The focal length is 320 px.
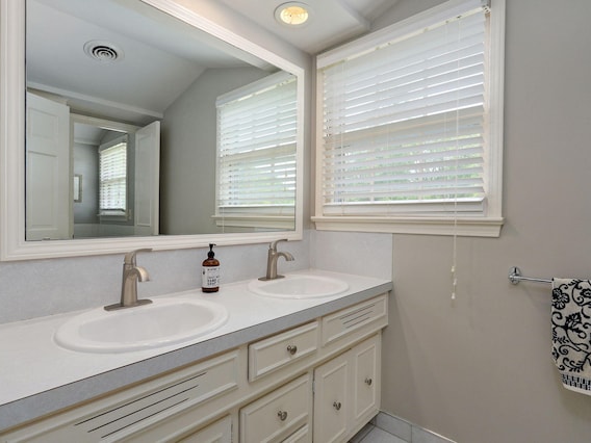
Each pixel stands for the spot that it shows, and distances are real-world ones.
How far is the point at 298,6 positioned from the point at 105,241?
144 centimetres

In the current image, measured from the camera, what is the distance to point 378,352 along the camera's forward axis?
67.8 inches

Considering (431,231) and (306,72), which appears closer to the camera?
(431,231)

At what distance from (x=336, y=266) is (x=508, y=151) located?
108 cm

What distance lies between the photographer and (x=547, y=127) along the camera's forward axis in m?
1.26

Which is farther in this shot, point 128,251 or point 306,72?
point 306,72

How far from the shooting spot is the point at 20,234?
107 centimetres

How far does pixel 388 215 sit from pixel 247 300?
34.7 inches

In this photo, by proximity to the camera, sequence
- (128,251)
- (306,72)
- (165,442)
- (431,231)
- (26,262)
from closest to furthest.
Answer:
(165,442), (26,262), (128,251), (431,231), (306,72)

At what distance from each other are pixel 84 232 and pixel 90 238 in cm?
3

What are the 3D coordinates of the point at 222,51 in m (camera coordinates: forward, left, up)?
(1.61, 0.36, 0.84)

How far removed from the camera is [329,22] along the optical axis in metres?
1.77

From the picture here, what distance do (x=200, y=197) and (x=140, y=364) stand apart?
0.90 meters

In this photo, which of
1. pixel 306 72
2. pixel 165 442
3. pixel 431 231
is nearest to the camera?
pixel 165 442

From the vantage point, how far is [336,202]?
1993 mm

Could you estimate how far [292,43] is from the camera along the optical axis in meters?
1.95

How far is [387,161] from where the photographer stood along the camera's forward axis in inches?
68.3

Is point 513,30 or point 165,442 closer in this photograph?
point 165,442

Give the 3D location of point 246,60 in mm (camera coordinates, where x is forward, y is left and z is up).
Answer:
(1715, 256, 846)

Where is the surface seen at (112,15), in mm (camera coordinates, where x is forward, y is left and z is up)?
(1251, 687, 780)

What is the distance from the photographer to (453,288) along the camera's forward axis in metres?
1.50

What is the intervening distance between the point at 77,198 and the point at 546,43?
1.91 metres

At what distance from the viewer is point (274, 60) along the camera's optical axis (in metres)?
1.83
